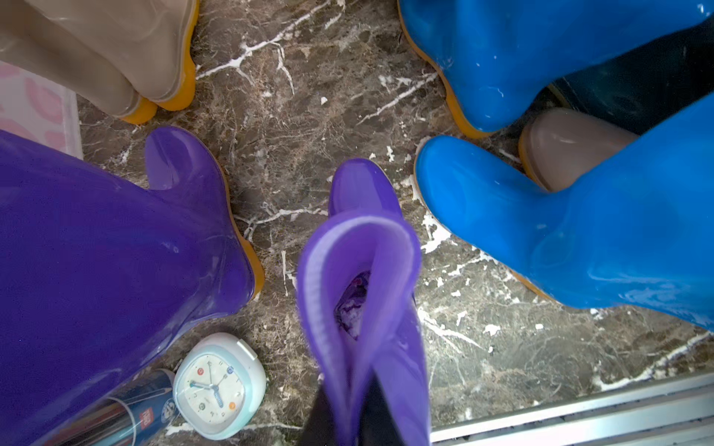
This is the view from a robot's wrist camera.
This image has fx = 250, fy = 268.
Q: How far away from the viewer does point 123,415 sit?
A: 254 mm
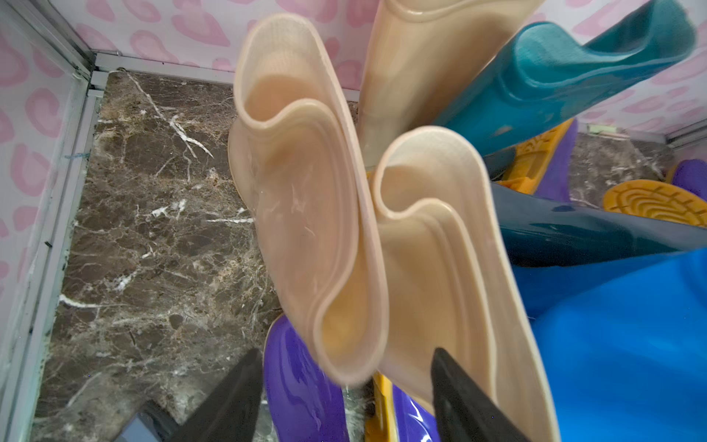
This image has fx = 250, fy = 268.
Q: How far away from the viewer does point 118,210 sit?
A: 329 mm
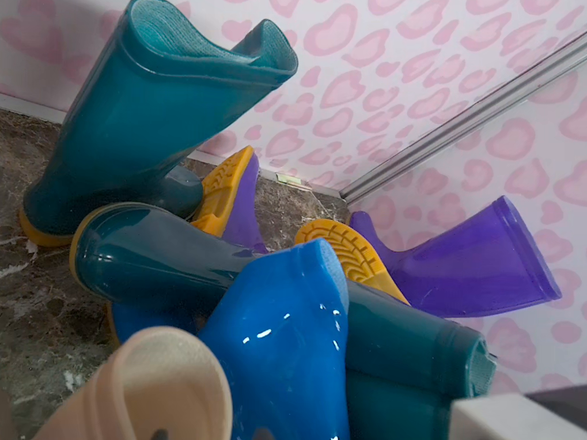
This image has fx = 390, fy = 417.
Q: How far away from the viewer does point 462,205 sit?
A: 852 mm
